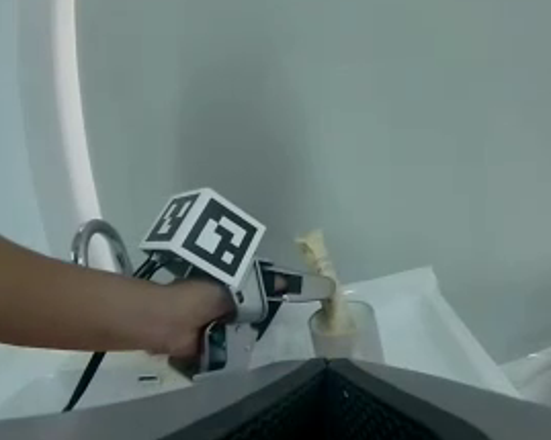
(1) Give the range difference of the point at (316, 217) relative to the point at (191, 234). (Unit: centimeters) Number only.
Solution: 37.8
(2) Is it the case that the point at (418, 152) lies farther from the camera than the point at (132, 236)? (Y/N)
Solution: N
(3) Depth to the point at (76, 1), please. (Unit: centimeters) Number only.
Solution: 67.6
(4) I need the actual distance from the point at (334, 265) to the point at (76, 1), not the on-screen one. (Unit: centimeters) Number only.
Solution: 96.0
(5) What's the depth of the point at (334, 265) in this frame? (Unit: centimeters) Number only.
Solution: 66.5
